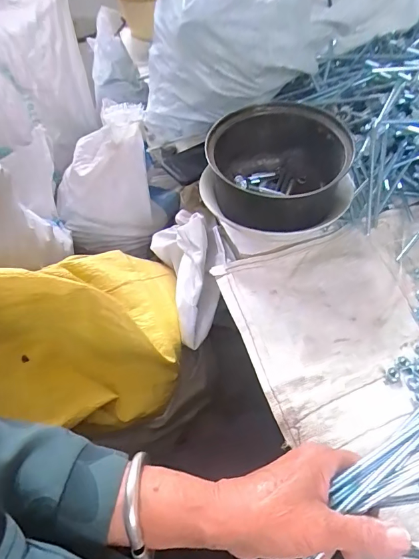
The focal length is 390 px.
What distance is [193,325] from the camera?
0.533 metres

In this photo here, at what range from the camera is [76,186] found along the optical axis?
0.776 metres

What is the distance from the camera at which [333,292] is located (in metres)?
0.454

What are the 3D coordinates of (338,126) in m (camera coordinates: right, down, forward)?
(0.156, -0.186, 0.472)

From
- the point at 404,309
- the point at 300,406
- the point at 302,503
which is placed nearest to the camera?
the point at 302,503

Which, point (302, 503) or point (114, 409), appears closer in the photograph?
point (302, 503)

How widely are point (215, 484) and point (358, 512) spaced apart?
0.101 m

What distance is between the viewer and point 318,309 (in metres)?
0.439

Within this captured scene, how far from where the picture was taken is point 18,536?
0.698 feet

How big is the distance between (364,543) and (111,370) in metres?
0.358

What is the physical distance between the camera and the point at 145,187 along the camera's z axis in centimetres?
76.5

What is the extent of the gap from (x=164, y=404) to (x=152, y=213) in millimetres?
394

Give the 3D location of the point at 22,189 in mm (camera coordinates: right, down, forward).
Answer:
(-402, -193, 840)

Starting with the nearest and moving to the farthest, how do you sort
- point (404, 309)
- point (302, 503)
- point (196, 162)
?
1. point (302, 503)
2. point (404, 309)
3. point (196, 162)

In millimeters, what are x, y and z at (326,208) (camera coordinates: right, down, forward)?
(153, -92, 509)

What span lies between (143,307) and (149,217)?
0.270 meters

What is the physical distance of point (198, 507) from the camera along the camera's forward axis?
0.268 metres

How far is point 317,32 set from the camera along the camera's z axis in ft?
2.010

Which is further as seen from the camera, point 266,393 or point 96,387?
point 96,387

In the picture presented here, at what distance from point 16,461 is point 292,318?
0.290 m

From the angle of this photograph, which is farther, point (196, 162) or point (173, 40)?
point (196, 162)

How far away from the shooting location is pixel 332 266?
0.475 metres
